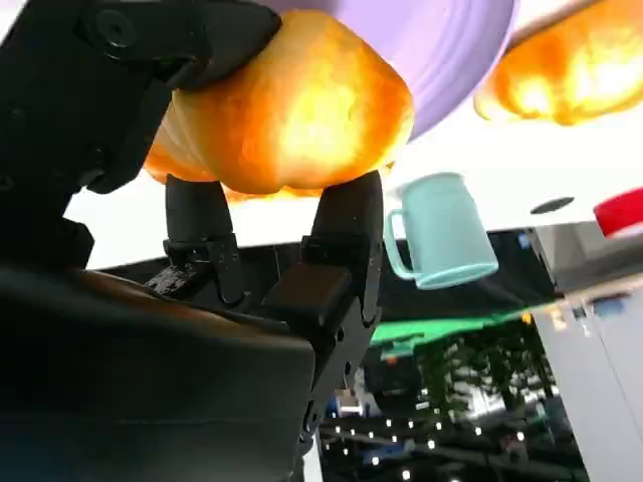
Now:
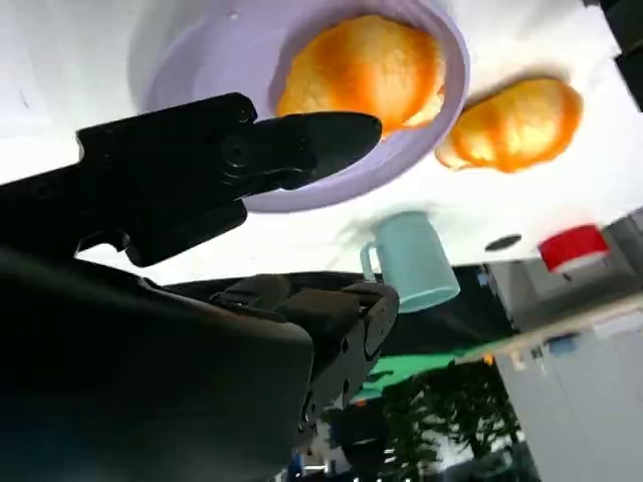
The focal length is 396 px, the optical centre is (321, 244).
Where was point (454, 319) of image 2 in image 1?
[491, 283]
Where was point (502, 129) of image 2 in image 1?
[566, 68]
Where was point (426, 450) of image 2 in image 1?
[458, 400]
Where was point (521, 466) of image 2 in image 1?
[553, 417]
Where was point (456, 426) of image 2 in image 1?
[489, 379]
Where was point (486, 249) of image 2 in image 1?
[532, 213]
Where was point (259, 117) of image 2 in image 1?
hidden
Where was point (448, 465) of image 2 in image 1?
[480, 414]
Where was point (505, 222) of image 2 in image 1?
[557, 182]
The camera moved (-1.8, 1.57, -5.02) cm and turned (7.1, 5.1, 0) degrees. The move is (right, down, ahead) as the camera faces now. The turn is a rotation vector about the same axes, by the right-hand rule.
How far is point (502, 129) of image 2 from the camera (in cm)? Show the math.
Same point in image 1: (566, 68)
Lens distortion: small
With the camera's turn undone = (566, 68) rotated by (-7.1, -5.1, 0) degrees = (510, 131)
Parallax in x = 510 − 502 = 8 px, too small to triangulate
Estimated depth ≈ 28.0 cm
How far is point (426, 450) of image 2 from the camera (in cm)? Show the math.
Same point in image 1: (458, 400)
Lens distortion: small
With the camera's turn undone = (458, 400) rotated by (-7.1, -5.1, 0) degrees = (426, 455)
Parallax in y = 455 − 450 = 5 px, too small to triangulate
Estimated depth ≈ 399.3 cm
